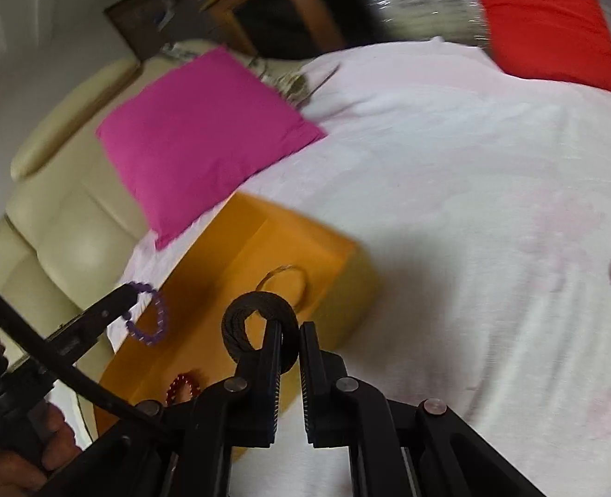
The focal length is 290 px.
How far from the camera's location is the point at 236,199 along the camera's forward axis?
0.330 meters

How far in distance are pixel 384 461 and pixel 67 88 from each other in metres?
4.538

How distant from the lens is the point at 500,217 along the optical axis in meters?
0.232

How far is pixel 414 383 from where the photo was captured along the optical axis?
0.599 ft

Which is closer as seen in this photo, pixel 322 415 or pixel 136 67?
pixel 322 415

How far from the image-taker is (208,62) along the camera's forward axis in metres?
0.516

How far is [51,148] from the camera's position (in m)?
0.502

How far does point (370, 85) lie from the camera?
502 millimetres

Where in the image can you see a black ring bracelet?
(249, 308)

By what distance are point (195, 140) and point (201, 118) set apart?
0.049 meters

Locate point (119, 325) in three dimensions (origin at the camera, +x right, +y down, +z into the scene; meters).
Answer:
(-0.358, 0.150, 0.451)

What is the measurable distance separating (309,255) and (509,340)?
20.9cm

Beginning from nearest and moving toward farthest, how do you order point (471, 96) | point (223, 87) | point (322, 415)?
1. point (322, 415)
2. point (471, 96)
3. point (223, 87)

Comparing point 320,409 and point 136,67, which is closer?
point 320,409

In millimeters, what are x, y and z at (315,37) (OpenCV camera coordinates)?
(46, -669, 726)

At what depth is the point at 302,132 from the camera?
507 millimetres

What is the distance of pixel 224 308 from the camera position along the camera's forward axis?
0.314 metres

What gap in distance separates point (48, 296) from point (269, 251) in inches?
27.92
